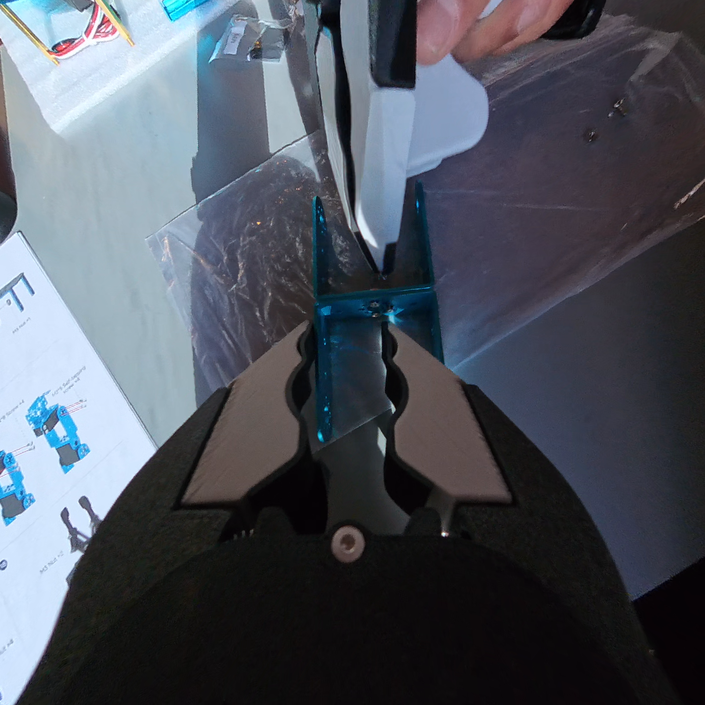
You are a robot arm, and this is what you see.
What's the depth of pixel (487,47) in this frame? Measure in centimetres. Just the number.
13.3
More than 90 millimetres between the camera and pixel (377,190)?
yes
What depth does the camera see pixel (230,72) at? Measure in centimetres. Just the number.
21.9
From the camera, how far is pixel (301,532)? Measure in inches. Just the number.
5.6
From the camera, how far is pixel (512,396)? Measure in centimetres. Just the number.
14.0
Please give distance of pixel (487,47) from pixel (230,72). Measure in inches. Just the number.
7.3
